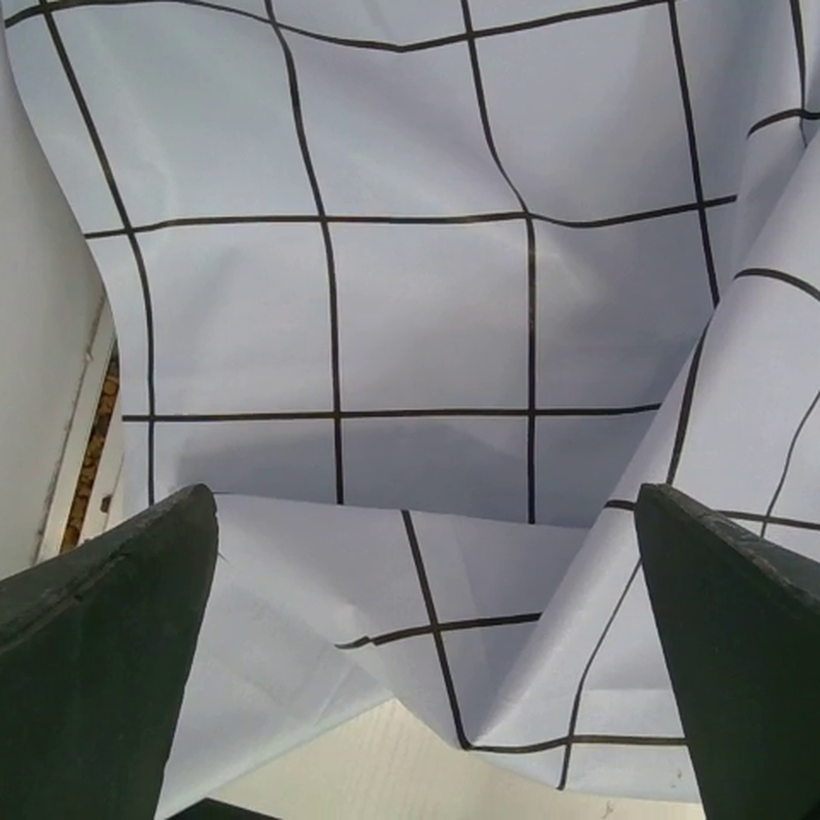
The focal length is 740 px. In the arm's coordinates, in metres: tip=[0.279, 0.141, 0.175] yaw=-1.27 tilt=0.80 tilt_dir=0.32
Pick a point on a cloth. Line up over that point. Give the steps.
Cloth: pixel (549, 251)
Going straight down, the gripper lands at: (438, 425)
Offset right in the picture ≈ 0.046 m
Offset up in the picture ≈ 0.072 m
Picture right, in the arm's axes = (cos(yaw), sin(yaw)) = (cos(-1.27), sin(-1.27)) = (0.296, -0.955)
Picture up, in the arm's axes = (-sin(yaw), cos(yaw)) = (0.955, 0.296)
Move = offset right × picture right + offset up × picture up = 0.046 × (0.296, -0.955) + 0.072 × (0.955, 0.296) = (0.082, -0.023) m
Target = tip + move = (0.279, 0.141) + (0.082, -0.023) = (0.361, 0.118) m
Distance to move = √(0.082² + (-0.023)²) = 0.085 m
Lined up to begin with (within 0.02 m)? 0.085 ≥ 0.02, so no
